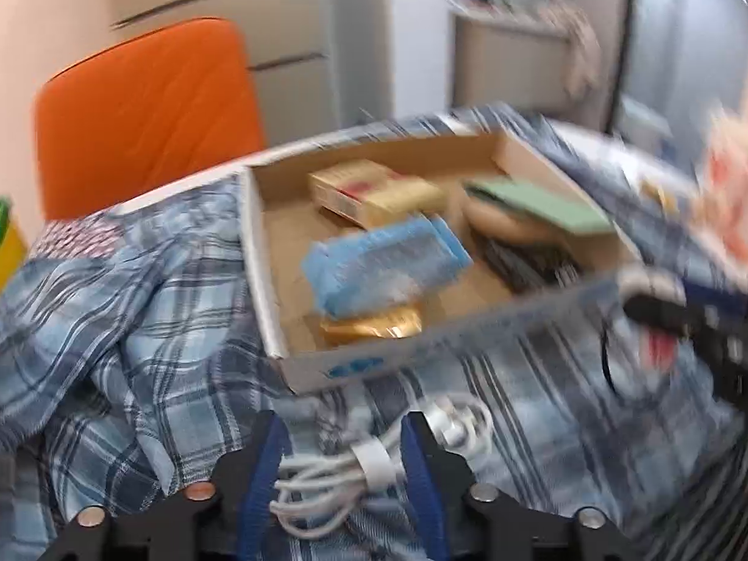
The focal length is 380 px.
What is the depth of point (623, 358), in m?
0.18
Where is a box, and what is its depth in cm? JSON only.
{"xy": [272, 188], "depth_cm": 28.7}
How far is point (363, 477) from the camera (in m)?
0.15
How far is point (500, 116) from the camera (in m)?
0.39
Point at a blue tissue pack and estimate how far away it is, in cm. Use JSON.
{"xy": [384, 267], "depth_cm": 18.4}
